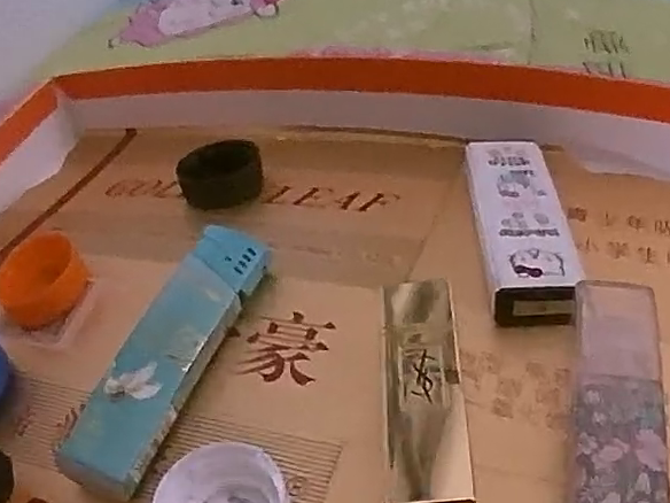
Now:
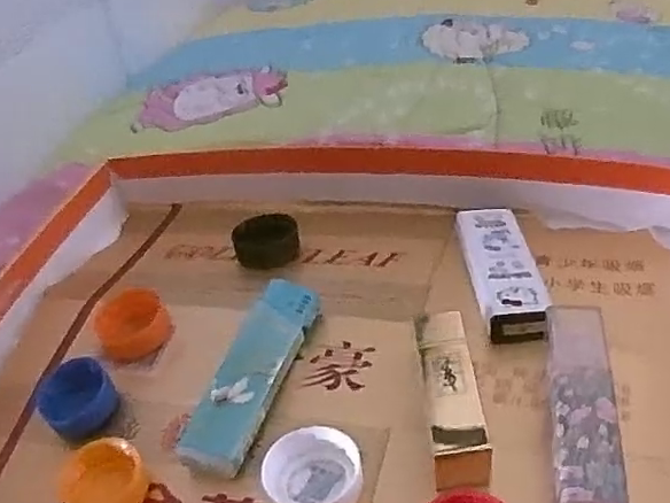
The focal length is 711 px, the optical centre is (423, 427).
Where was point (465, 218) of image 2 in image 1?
[476, 153]
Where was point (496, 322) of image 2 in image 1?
[504, 296]
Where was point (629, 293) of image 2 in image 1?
out of view
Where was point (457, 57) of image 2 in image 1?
out of view
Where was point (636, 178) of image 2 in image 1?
out of view
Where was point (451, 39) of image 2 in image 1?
out of view
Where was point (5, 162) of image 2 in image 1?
out of view
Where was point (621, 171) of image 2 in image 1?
out of view
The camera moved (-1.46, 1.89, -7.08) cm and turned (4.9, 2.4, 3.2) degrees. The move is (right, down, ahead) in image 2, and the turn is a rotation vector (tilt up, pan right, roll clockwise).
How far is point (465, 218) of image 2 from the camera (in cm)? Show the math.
Same point in image 1: (476, 153)
Lens distortion: too large to triangulate
Depth by eye ≈ 29.6 cm
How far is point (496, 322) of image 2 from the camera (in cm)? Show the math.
Same point in image 1: (504, 296)
Lens distortion: small
Without the rotation = (504, 296) rotated by (-4.9, -2.4, -3.2) degrees = (468, 355)
Parallax in y = 355 - 322 = 33 px
Pixels from centre = 355 - 427 = -72 px
Depth = (focal length · move down - pixels from centre · move ahead) / parallax = (711 · 1.89 - (-72) · (-7.08)) / 33 = (1343.79 - 509.76) / 33 = 834.03 / 33 = 25.3 cm
